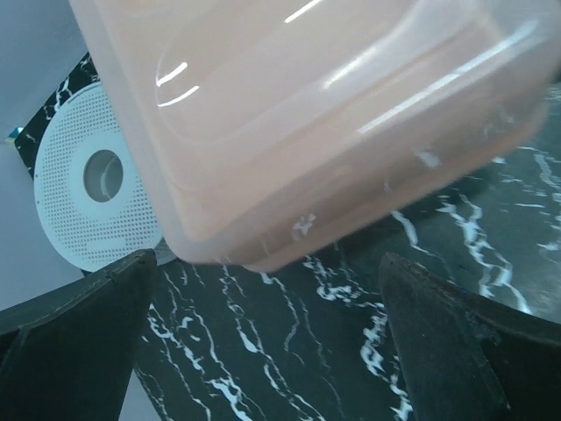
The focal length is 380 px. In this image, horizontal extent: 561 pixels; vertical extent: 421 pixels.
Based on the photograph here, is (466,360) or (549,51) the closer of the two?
(466,360)

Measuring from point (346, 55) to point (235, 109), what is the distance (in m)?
0.052

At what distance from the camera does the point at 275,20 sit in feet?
0.540

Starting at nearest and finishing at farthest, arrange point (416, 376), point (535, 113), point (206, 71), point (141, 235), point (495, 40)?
1. point (416, 376)
2. point (495, 40)
3. point (206, 71)
4. point (535, 113)
5. point (141, 235)

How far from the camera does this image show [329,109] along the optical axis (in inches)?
6.08

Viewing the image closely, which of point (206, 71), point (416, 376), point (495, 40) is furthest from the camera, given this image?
point (206, 71)

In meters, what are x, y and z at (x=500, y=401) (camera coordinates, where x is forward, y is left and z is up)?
(0.072, -0.042, -0.036)

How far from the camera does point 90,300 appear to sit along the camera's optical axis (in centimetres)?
9.6

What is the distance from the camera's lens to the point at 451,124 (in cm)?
15.4

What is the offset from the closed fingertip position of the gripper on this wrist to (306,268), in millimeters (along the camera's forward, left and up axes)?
(226, -31, -38)

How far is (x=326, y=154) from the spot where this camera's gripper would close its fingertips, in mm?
50

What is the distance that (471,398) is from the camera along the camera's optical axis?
82mm

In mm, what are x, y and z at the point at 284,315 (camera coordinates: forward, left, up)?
(381, -4, -105)

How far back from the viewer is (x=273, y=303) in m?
0.386

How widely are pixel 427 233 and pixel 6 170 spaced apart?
0.554 meters

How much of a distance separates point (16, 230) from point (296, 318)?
1.243 ft

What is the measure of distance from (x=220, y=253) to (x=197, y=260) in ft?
0.038

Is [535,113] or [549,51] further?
[535,113]

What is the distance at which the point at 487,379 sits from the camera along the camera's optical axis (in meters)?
0.076

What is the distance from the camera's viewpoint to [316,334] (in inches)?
14.52

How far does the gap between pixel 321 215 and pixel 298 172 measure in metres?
0.045

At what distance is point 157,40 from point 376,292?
0.274 meters

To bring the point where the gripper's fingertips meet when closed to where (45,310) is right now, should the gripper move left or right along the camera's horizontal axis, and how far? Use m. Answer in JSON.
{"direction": "left", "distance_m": 0.049}

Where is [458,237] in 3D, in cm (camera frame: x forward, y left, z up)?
(33.0, -15.4, -2.3)

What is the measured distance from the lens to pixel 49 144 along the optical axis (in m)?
0.408

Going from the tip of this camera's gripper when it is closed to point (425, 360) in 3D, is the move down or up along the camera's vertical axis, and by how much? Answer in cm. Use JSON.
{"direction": "down", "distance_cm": 2.3}
